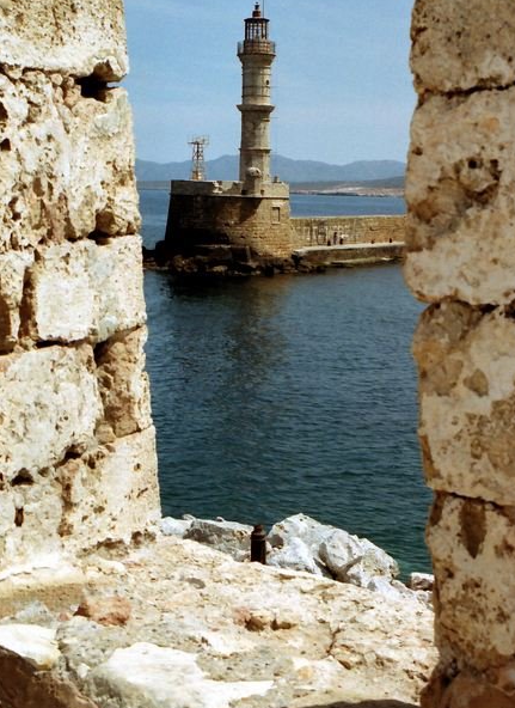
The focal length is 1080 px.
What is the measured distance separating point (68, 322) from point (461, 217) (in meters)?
1.96

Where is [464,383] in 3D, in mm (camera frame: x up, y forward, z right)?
(-67, 2488, 476)

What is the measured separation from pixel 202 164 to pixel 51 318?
51.9 m

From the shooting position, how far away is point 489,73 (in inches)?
93.0

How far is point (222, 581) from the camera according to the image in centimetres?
412

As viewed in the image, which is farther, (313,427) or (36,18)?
(313,427)

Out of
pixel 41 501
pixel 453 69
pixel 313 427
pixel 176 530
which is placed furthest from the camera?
pixel 313 427

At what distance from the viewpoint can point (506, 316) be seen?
2412 mm

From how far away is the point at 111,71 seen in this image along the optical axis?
4177 millimetres

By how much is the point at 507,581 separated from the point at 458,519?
0.18 metres

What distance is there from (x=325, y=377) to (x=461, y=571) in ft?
87.1

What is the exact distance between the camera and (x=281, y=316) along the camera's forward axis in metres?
39.4

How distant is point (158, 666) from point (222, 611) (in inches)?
20.0

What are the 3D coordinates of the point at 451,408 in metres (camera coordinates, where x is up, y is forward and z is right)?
(-0.13, 2.52, 0.45)

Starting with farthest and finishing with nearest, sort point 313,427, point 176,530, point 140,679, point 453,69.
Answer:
point 313,427, point 176,530, point 140,679, point 453,69

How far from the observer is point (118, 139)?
14.0ft

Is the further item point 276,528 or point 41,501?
point 276,528

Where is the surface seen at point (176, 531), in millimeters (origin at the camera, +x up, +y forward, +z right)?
(-1373, 8388, -629)

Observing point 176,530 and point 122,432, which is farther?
point 176,530

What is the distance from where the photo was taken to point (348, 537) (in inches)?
367

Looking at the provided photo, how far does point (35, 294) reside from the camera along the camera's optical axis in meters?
3.83

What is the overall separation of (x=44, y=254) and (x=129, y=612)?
131cm

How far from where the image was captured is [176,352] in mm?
32723
